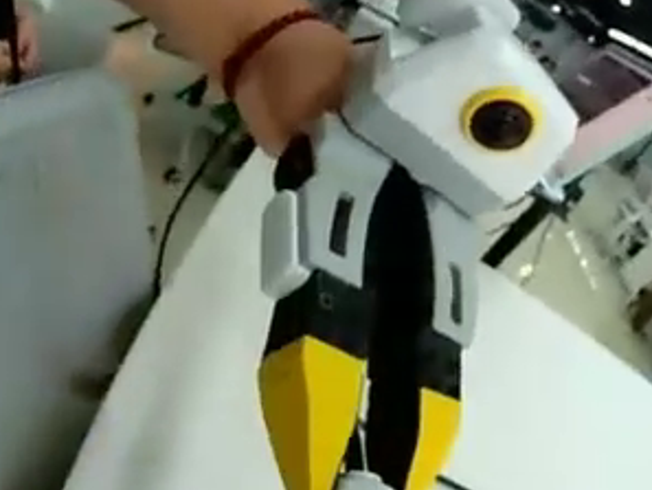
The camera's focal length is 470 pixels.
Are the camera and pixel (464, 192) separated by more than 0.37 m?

Nope.

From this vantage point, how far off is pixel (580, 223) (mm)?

About 4278 mm from the camera.

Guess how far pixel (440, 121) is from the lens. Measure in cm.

It's roughly 15.3 cm from the lens.

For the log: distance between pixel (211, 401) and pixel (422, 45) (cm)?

They're about 24.9 cm apart.

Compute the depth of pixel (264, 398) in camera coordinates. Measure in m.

Around 0.125 m.

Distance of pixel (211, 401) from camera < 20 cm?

Nope.

